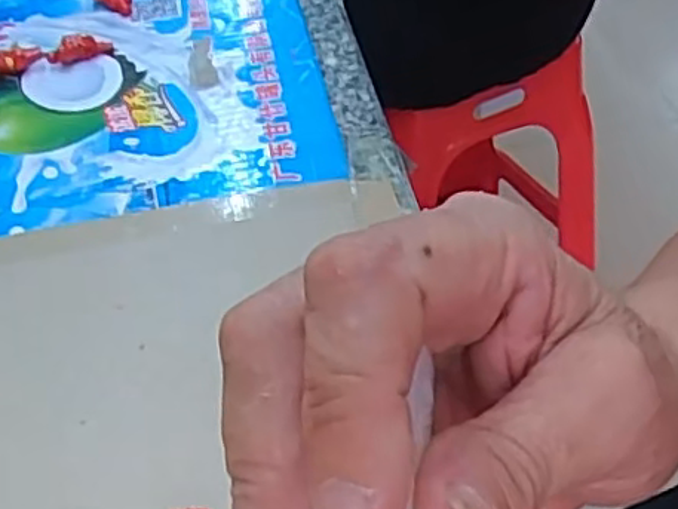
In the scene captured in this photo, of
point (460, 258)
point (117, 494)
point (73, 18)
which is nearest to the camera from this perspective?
point (460, 258)

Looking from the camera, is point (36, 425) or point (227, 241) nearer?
point (36, 425)

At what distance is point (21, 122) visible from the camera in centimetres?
48.5

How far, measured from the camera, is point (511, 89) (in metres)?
0.970

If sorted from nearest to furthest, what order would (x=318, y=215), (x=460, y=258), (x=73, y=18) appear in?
(x=460, y=258) < (x=318, y=215) < (x=73, y=18)

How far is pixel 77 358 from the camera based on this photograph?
0.352 m

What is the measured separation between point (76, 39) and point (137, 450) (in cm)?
30.0

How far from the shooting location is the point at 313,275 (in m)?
0.145

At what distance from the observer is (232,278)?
0.383 metres

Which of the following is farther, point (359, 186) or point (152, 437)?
point (359, 186)

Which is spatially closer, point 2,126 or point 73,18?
point 2,126

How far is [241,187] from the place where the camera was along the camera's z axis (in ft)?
1.389

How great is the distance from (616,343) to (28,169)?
1.177 ft

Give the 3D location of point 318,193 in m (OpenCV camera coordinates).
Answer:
(-0.010, -0.029, 0.422)

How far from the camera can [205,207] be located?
1.364 feet

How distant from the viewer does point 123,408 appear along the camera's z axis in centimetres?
33.2

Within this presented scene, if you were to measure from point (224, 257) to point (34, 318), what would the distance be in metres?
0.085

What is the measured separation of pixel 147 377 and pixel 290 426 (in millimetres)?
205

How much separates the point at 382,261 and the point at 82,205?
315mm

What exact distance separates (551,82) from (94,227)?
69.2 centimetres

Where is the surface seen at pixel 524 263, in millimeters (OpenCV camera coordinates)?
(35, 2, 165)

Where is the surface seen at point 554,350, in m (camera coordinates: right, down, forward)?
(0.042, 0.019, 0.170)

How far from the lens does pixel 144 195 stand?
0.430 metres
